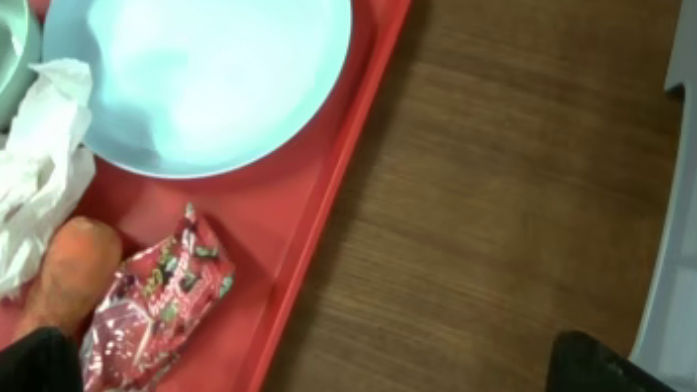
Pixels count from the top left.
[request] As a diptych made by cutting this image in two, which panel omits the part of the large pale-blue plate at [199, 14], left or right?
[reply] right
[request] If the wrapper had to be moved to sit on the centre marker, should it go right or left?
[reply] right
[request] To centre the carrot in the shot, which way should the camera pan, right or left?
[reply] left
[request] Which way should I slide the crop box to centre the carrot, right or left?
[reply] left
